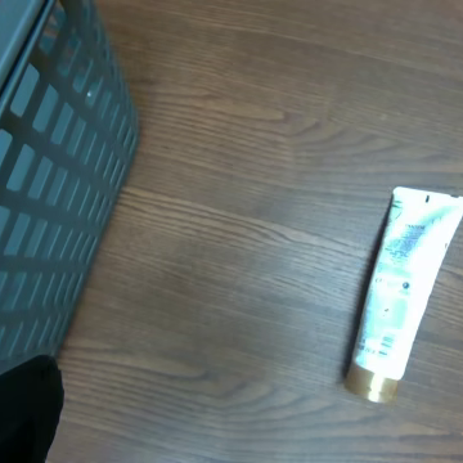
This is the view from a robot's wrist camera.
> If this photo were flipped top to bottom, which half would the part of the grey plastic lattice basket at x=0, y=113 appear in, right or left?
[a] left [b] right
[a]
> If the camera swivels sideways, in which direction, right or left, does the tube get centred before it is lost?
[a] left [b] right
[b]
